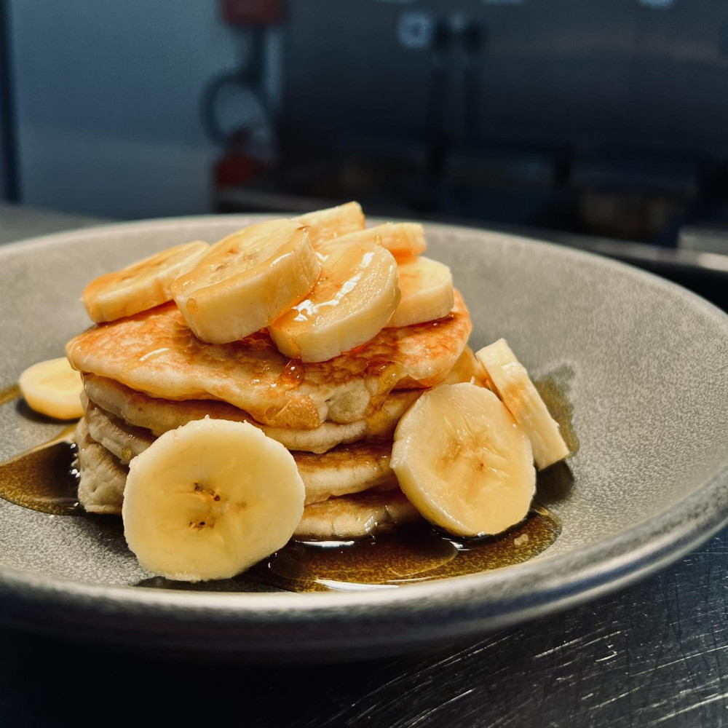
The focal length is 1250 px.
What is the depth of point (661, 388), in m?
0.29
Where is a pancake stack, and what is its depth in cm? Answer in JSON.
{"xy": [267, 398], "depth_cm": 25.5}
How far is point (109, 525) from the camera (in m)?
0.26
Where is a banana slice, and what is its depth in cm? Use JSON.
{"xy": [210, 501], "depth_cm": 23.5}
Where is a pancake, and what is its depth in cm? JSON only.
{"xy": [267, 370], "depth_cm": 26.0}
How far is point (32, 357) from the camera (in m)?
0.33
